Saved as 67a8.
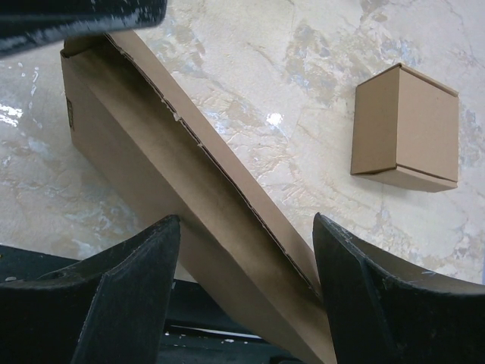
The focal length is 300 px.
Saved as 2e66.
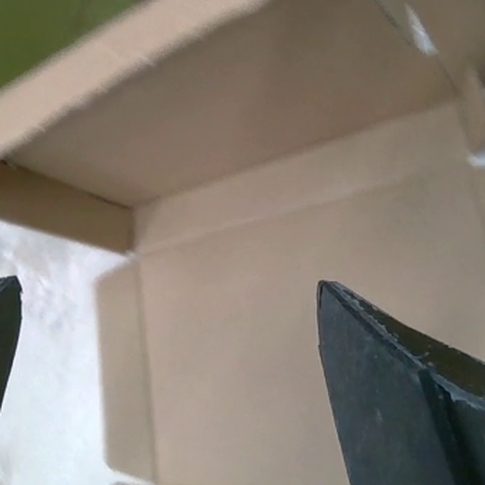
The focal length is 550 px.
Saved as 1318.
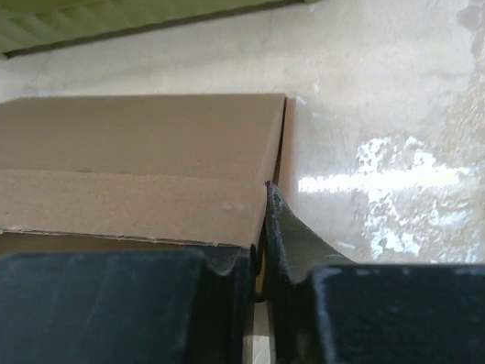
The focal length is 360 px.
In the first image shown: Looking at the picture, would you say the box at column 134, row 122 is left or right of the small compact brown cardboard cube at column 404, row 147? left
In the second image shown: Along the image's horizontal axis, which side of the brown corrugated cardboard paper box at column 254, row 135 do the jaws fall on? left
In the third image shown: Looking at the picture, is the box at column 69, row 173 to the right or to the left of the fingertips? left
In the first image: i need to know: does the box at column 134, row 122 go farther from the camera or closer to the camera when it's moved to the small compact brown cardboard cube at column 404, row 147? farther
